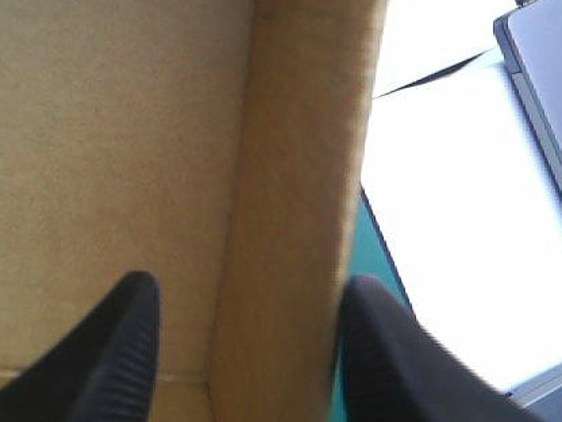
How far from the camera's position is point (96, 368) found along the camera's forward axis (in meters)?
0.086

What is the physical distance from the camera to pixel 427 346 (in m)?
0.097

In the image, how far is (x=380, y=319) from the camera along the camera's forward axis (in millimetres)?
103

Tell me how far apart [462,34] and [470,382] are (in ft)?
1.075

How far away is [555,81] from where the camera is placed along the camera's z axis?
1.235ft

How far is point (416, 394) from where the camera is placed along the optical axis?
0.085 metres

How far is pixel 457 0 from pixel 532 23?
0.139ft

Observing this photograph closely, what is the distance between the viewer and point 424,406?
3.24 inches

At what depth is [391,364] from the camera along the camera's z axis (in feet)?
0.307

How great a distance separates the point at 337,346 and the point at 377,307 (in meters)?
0.016

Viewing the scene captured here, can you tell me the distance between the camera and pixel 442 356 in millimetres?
95

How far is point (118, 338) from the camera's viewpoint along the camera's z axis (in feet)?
0.309

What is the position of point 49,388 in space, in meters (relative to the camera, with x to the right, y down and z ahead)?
(-0.028, 0.021, 0.081)

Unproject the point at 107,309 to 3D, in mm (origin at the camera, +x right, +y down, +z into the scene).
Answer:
(-26, 15, 102)

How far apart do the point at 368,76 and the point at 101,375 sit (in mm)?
60

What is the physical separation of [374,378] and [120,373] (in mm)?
37

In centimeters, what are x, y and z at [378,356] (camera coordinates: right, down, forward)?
(1.4, 2.1, 9.9)
